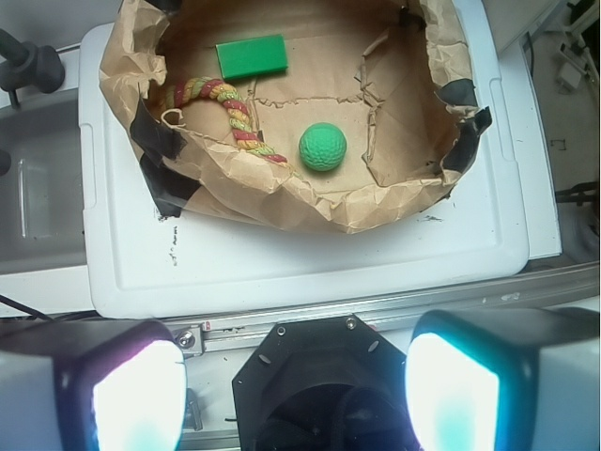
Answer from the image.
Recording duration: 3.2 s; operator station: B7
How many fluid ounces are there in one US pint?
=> 16 US fluid ounces
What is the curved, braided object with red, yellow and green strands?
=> It is a piece of thick braided rope.
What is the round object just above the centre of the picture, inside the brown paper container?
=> A green ball
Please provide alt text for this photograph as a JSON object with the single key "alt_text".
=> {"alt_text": "A view from above of a brown paper container on a white surface, holding a green block, a green ball and a multicoloured braided rope."}
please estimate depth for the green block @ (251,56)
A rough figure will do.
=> It's about 11 in away.
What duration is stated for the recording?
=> 3.2 s
